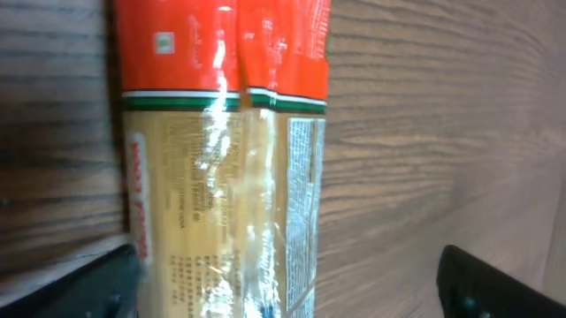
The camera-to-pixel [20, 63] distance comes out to 8.5 cm.
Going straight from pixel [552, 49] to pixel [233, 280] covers 54.9 cm.
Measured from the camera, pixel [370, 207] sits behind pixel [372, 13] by 2.8 cm.
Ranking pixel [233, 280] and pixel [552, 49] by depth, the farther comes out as pixel [552, 49].
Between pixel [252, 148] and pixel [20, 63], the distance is 7.3 cm.
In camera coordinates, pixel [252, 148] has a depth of 9.6 cm.
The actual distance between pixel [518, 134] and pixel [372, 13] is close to 33.7 cm.
